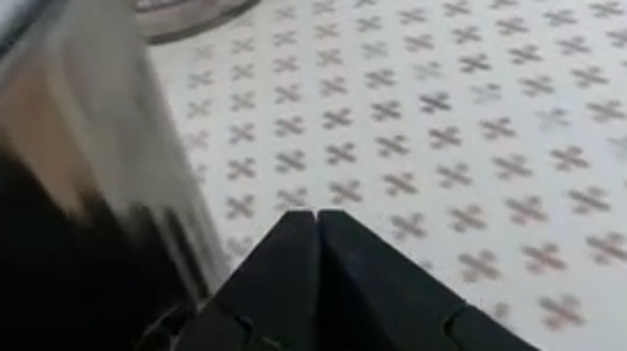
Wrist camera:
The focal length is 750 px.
Measured point to point, the surface at (579, 331) and the surface at (214, 340) are 3 inches apart.
Looking through the camera, the surface at (221, 143) is about 7 inches away.
The surface at (221, 143) and the surface at (600, 159) are 3 inches apart.
